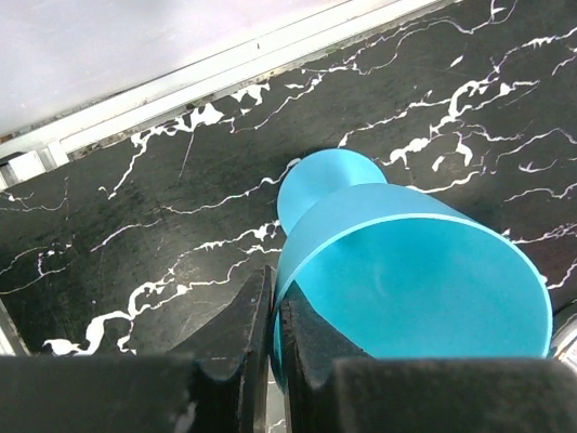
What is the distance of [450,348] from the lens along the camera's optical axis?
15.1cm

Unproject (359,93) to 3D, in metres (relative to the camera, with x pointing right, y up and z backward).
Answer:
(0.048, 0.083, -0.291)

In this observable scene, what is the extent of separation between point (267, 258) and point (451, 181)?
14.0 centimetres

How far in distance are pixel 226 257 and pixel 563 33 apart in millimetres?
278

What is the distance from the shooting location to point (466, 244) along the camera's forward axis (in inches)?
5.96

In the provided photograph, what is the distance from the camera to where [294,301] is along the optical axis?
118mm

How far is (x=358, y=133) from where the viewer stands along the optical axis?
29.3cm

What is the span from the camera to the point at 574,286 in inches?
12.44

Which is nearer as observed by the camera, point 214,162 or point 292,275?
point 292,275

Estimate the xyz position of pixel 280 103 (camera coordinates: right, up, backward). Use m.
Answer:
(-0.005, 0.076, -0.288)

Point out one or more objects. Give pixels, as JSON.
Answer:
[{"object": "teal wine glass", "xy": [407, 284]}]

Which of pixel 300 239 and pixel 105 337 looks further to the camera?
pixel 105 337

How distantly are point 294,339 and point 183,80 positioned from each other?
0.233 metres

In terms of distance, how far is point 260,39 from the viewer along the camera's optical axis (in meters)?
0.282

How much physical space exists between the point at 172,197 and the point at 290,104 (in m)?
0.102

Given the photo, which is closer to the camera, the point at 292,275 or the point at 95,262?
the point at 292,275

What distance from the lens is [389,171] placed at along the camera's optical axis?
11.72 inches

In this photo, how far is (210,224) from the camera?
29.3cm
